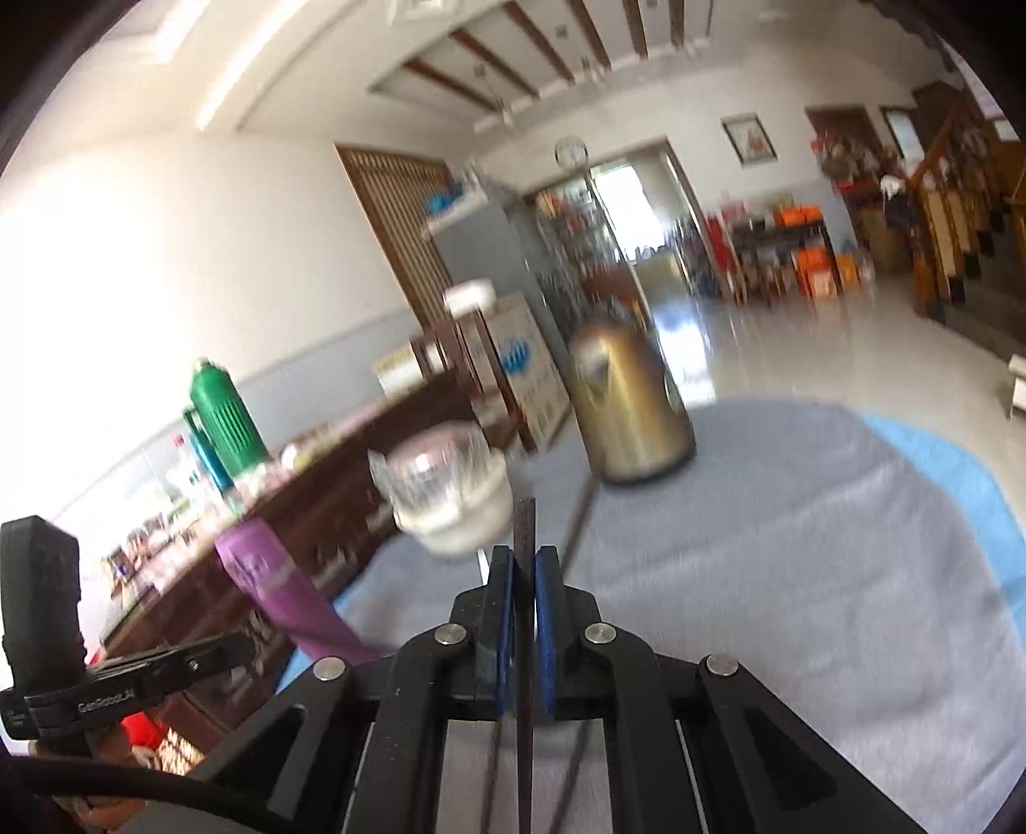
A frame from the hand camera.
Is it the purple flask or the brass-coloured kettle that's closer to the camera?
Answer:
the purple flask
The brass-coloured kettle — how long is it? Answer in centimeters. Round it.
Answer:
21 centimeters
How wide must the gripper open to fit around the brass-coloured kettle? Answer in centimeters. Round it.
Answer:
14 centimeters
